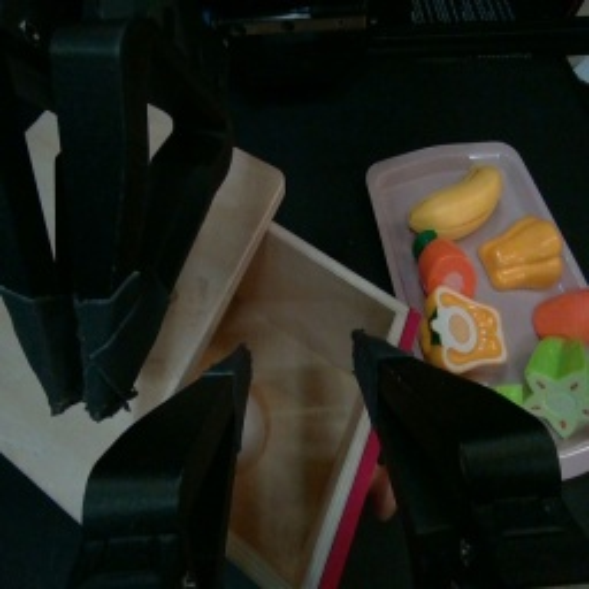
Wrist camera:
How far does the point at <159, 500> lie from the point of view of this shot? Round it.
That's 3 in.
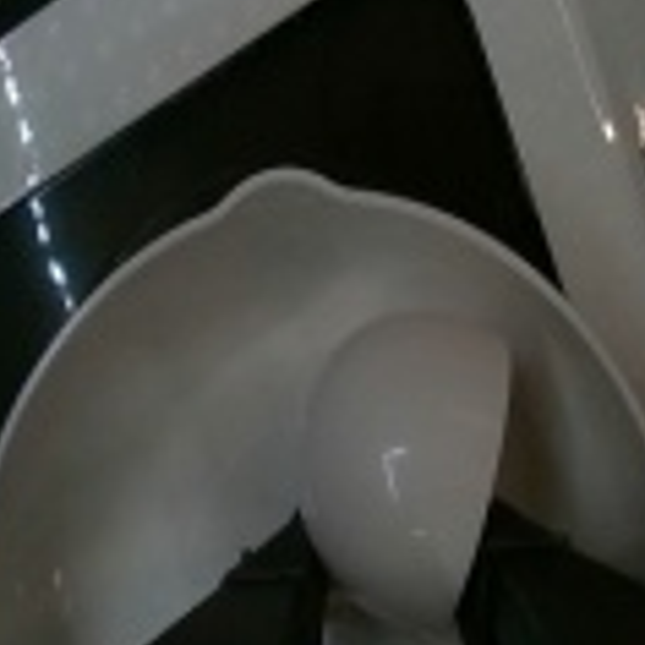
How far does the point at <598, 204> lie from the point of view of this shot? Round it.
That's 6 in.
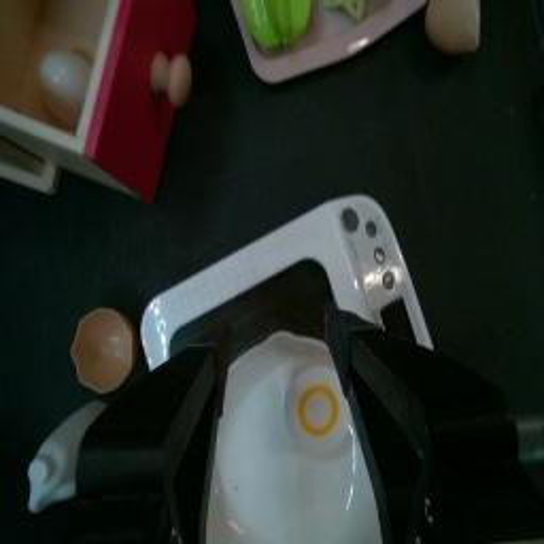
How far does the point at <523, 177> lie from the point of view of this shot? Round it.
That's 10 in.
